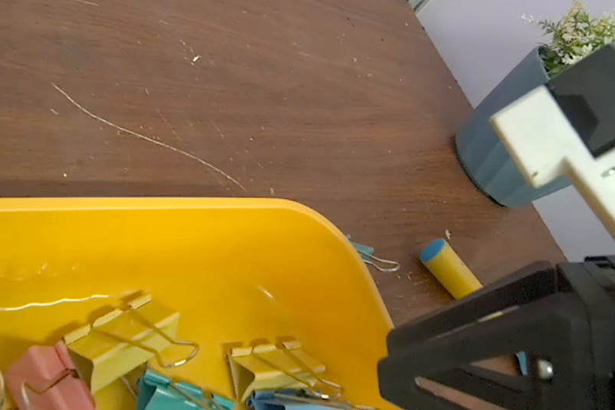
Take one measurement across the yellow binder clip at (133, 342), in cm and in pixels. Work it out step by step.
Real size ≈ 5.3 cm
Edges: (82, 373), (179, 316)
Apparent size = √((179 - 82)² + (373 - 316)²) = 113 px
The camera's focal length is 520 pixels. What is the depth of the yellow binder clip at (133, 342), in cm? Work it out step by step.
Depth = focal length · real size / apparent size = 520 · 5.3 / 113 = 24.4 cm
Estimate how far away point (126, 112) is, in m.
0.35
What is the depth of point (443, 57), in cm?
77.4
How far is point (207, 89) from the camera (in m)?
0.41
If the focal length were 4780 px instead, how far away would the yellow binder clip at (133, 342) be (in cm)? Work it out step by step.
Depth = focal length · real size / apparent size = 4780 · 5.3 / 113 = 224.2 cm
